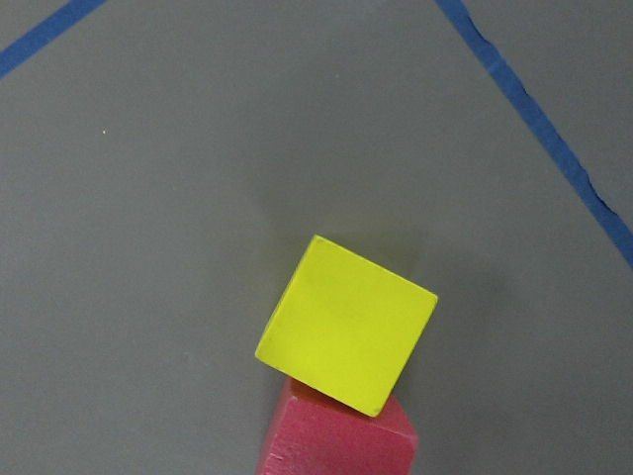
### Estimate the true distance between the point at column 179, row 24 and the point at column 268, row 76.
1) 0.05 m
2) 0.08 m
1) 0.05 m

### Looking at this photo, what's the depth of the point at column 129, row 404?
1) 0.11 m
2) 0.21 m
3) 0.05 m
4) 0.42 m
2) 0.21 m

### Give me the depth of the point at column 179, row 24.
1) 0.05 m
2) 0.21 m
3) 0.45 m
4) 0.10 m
2) 0.21 m

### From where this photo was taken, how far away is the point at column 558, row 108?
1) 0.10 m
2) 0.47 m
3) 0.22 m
3) 0.22 m

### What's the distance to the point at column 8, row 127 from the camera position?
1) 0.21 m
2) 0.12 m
1) 0.21 m

